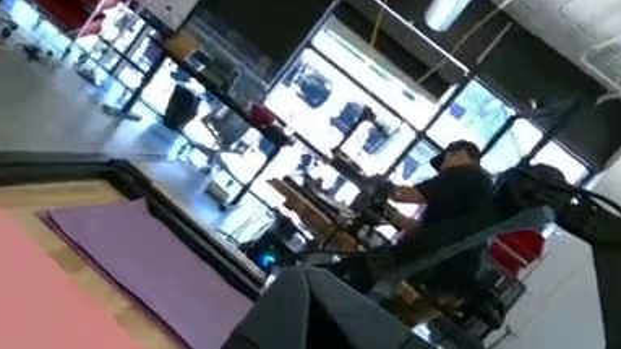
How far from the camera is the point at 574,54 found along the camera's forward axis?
14.312ft

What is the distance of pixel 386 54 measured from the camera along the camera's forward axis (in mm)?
4582

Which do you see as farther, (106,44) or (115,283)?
(106,44)

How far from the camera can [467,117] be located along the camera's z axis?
4480mm

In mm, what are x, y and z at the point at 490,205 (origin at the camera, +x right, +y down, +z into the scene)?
(223, 39, 677)

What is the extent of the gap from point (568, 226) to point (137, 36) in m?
4.52

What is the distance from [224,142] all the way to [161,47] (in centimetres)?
103.0

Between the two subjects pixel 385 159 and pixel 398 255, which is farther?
pixel 385 159

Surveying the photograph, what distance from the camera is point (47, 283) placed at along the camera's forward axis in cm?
44.3

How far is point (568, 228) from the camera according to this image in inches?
25.05

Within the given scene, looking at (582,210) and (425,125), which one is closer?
(582,210)

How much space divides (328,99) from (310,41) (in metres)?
0.53

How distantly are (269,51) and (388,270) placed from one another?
4096 millimetres

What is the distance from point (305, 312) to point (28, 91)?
415.5cm

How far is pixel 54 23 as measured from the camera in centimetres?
450.4

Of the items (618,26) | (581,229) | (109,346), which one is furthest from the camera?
(618,26)

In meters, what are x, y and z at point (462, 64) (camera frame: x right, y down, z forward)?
(1.241, -0.902, 4.512)

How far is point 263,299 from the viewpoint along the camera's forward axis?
0.286ft

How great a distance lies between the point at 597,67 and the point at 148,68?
360.4 centimetres

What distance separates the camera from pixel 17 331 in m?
0.37

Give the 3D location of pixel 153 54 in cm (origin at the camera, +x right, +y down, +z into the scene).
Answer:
(-138.4, -104.9, 455.5)

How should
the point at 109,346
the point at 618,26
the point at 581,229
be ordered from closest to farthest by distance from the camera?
the point at 109,346 → the point at 581,229 → the point at 618,26

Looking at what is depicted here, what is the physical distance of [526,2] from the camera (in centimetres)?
429.6
